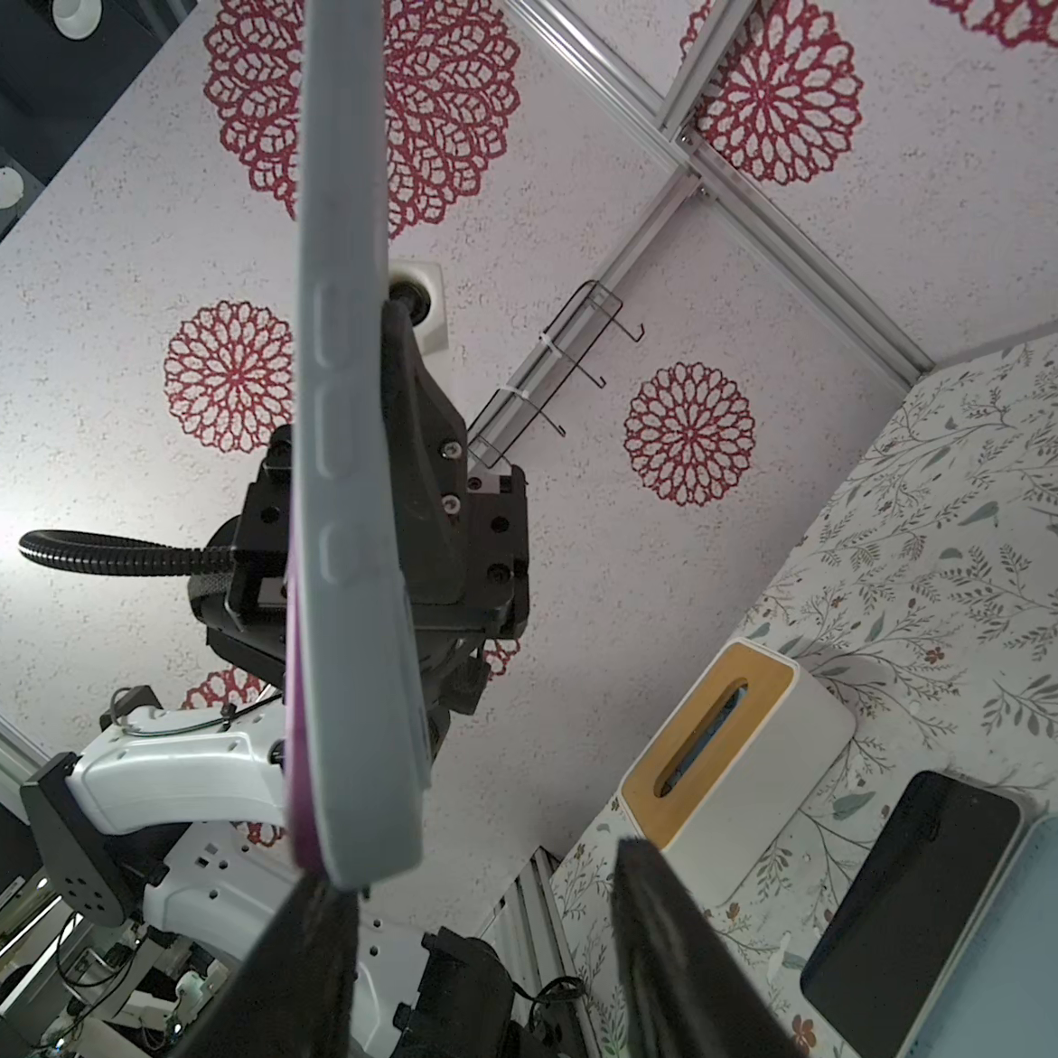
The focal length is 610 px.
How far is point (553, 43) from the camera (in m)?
0.752
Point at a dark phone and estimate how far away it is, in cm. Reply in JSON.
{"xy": [914, 894], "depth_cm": 33.8}
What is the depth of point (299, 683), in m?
0.069
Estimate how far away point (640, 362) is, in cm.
77.4
